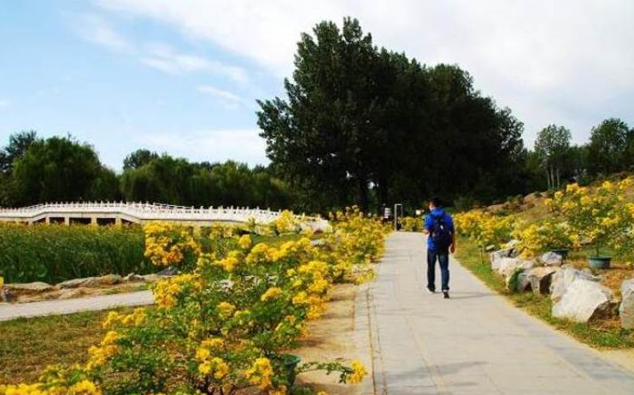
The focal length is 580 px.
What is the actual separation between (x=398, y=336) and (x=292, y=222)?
9.82 ft

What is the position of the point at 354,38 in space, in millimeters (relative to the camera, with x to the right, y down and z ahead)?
(2266, -9656, 35567)

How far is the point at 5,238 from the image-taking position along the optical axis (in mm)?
16255

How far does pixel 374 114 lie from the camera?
33793 mm

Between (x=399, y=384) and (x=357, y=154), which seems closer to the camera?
(x=399, y=384)

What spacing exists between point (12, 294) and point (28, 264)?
3.43m

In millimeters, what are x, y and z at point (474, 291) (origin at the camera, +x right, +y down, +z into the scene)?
(2638, 1565, 9743)

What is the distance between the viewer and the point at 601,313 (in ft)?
21.9

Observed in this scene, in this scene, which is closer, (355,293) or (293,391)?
(293,391)

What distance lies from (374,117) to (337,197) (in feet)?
23.3

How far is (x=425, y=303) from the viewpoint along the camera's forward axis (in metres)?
8.55

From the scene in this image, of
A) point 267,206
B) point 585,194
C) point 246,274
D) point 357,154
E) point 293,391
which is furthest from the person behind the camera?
point 267,206

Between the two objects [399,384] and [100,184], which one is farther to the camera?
[100,184]

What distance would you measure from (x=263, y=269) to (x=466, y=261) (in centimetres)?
1001

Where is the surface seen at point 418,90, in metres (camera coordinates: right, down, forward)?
(6.83, -7.23, 39.36)

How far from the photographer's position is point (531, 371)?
4852 millimetres

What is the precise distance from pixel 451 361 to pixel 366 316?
2.40m

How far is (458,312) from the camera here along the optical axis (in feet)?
25.5

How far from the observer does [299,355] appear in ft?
19.2

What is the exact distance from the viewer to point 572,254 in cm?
1260

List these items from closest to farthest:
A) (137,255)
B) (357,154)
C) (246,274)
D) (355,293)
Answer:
(246,274) → (355,293) → (137,255) → (357,154)

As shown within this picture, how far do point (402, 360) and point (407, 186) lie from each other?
4155 centimetres

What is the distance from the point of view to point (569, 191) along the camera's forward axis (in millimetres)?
11400
